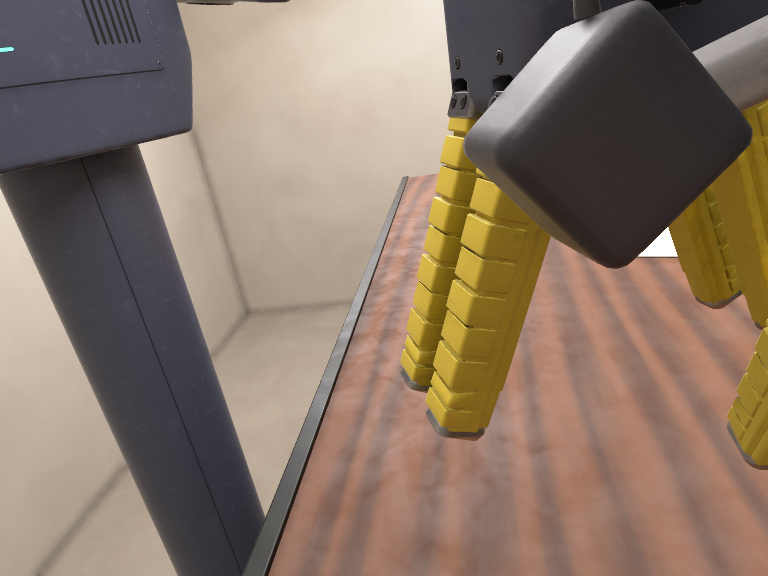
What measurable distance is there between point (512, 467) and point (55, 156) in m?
0.50

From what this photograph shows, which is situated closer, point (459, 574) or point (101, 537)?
point (459, 574)

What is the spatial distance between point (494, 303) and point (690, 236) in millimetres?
110

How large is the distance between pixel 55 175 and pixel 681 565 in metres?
0.63

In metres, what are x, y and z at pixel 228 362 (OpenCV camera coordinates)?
(-0.706, 0.338, 2.333)

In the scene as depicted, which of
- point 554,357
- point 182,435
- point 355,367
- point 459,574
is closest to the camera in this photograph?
point 459,574

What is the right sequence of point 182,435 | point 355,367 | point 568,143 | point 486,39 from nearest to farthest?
point 568,143 < point 486,39 < point 355,367 < point 182,435

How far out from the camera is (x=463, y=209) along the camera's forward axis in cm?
17.7

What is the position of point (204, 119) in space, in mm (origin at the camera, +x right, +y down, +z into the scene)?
(-841, -790, 2408)

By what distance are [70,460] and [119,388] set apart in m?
1.18

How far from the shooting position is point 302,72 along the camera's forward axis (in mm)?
2272

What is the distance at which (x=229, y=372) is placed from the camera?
2.25 meters

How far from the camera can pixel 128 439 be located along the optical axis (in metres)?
0.66

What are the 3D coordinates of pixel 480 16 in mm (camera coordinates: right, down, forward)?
(27, -77, 145)

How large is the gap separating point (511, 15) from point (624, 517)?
0.36 m

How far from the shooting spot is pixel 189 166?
2.38 m

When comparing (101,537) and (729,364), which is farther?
(101,537)

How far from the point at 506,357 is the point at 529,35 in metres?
0.09

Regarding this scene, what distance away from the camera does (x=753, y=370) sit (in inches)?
6.45

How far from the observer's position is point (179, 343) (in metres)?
0.65

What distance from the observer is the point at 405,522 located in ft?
1.28

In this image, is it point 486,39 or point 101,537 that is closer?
point 486,39

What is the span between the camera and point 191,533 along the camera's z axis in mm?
720
